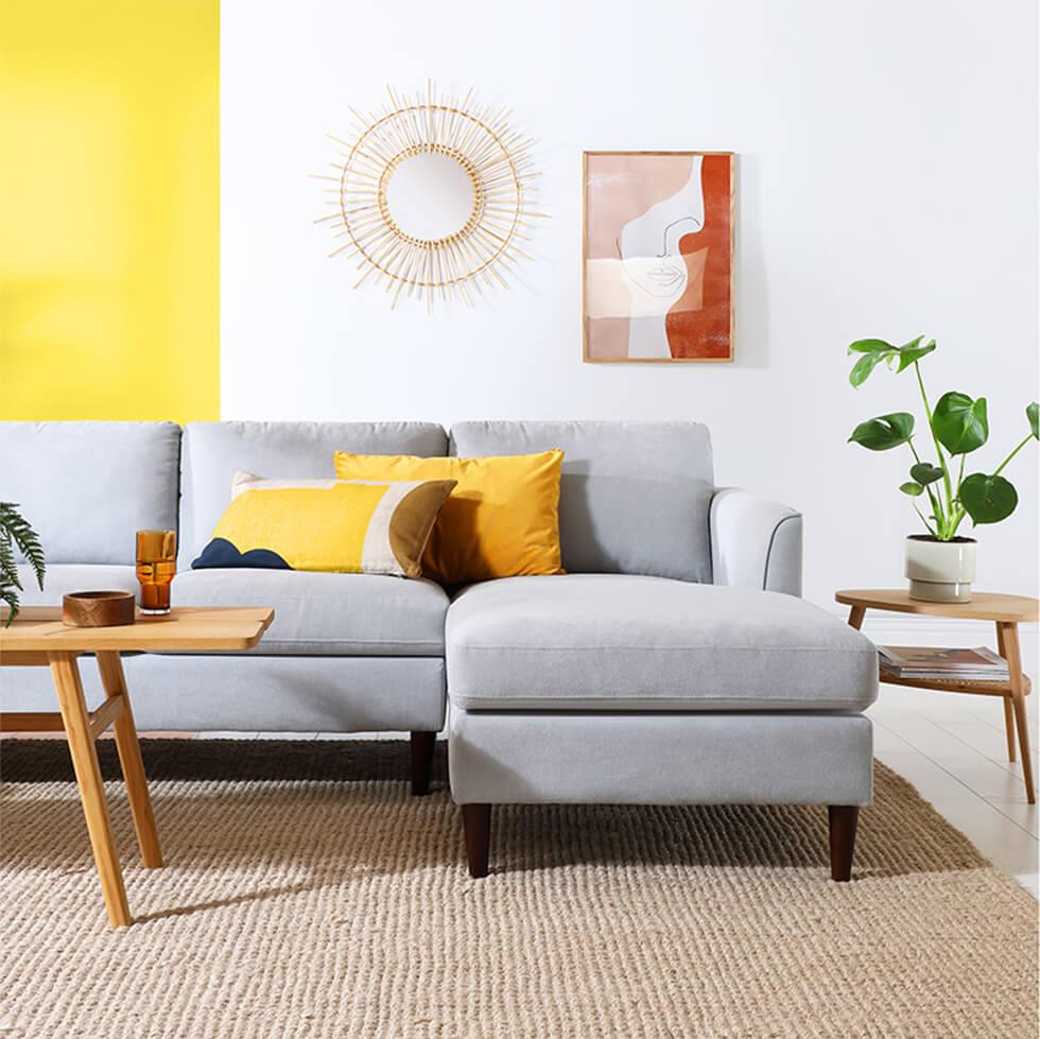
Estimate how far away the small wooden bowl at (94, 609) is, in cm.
176.9
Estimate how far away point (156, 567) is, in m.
1.894
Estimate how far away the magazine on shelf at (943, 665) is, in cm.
256.2
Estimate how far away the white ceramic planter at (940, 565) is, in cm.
268.8
